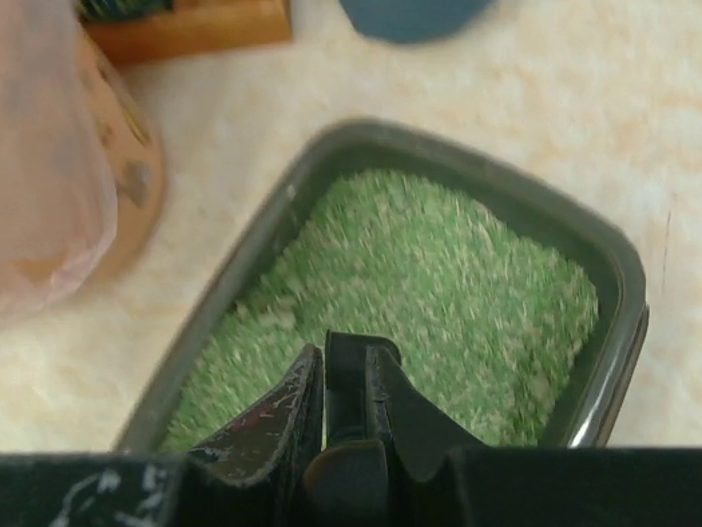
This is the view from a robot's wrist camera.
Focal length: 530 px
Not the pixel distance, the real one: how far is point (x=599, y=381) from point (x=16, y=272) in inches? Reply in plain English. Roughly 13 inches in a straight line.
Not the pixel distance, the real one: how far is point (x=266, y=282) from point (x=16, y=288) in inches? Reply in plain English. Roughly 6 inches in a straight line.
Not the pixel distance, the real one: how far is point (x=326, y=273) from point (x=179, y=171) in inches? Reply in plain English. Roughly 6 inches in a straight line.
From the camera's point of view, which is nearer: point (x=16, y=288) or point (x=179, y=171)? Reply in plain English. Point (x=16, y=288) sits closer.
depth from camera for point (x=163, y=80)
(in inches) Reply in plain English. 19 inches, roughly.
Tell me the distance between the camera and point (x=326, y=273). (in inches) Reply in plain English. 16 inches.
Tell which is farther away: point (x=266, y=282) or point (x=16, y=272). Reply in plain English. Point (x=266, y=282) is the more distant one.
distance from camera to point (x=599, y=381) in inches? Reply in plain English. Its depth is about 11 inches.
